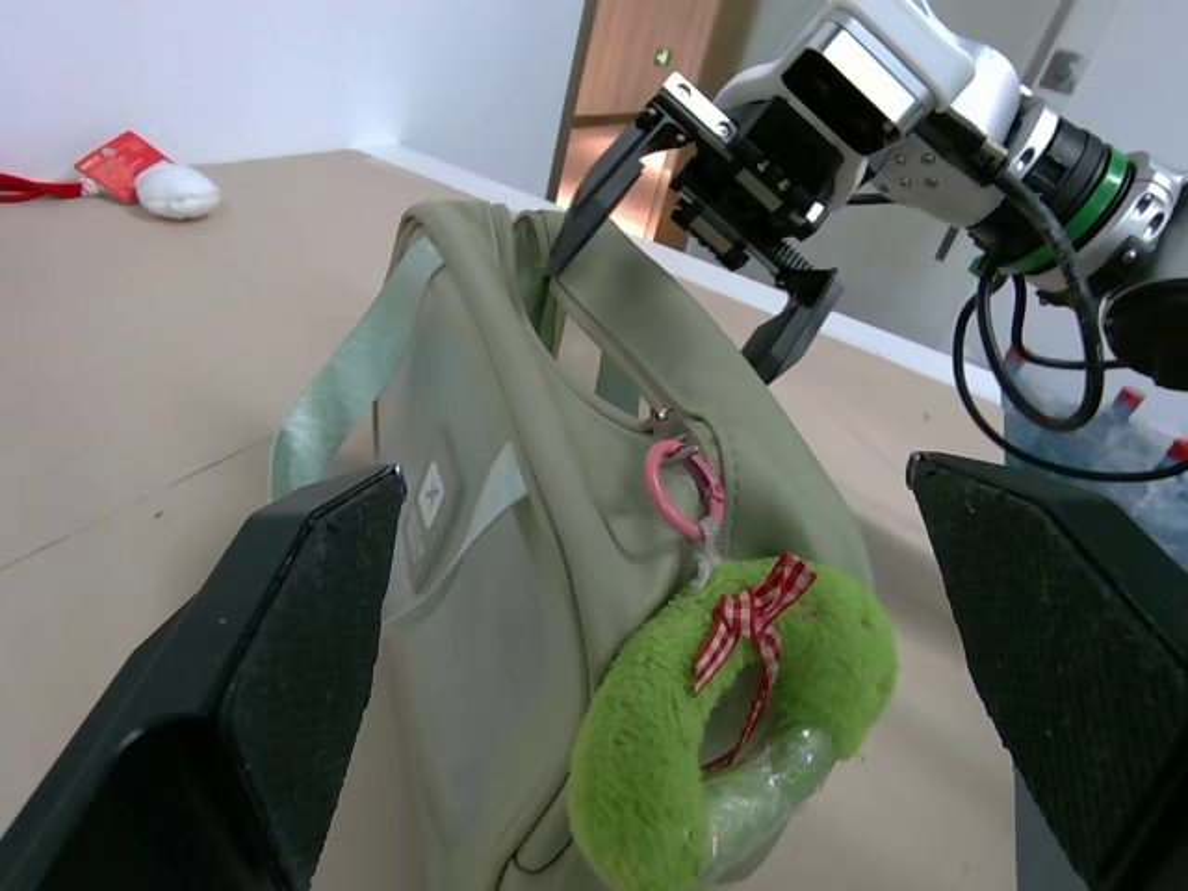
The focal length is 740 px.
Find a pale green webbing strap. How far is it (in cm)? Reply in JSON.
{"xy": [344, 390], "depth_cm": 27.4}
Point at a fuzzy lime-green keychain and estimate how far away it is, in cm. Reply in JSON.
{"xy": [637, 789], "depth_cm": 13.2}
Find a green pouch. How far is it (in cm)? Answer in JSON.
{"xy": [539, 555], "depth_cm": 16.9}
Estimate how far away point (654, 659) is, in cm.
14.3
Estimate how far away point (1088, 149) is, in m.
0.30
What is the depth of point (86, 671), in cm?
24.9
